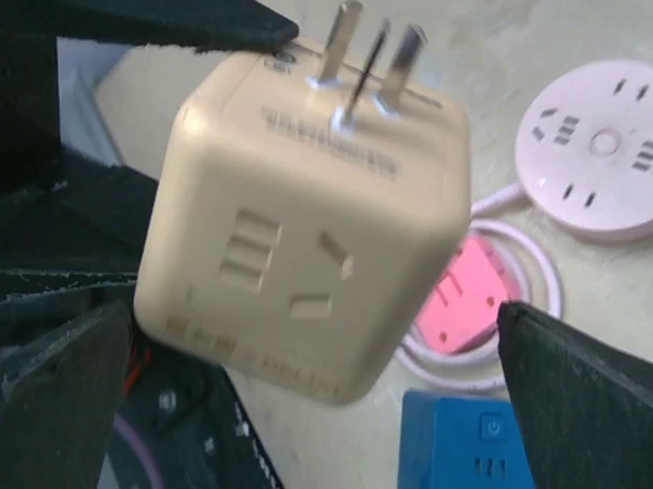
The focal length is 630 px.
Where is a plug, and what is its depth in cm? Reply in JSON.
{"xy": [308, 225], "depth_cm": 11.1}
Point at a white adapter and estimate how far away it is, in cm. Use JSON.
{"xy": [611, 138], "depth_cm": 34.7}
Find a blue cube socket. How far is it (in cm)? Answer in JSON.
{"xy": [466, 476], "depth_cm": 30.2}
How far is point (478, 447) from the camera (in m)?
0.305
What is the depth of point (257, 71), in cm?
12.4
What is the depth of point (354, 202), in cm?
10.8
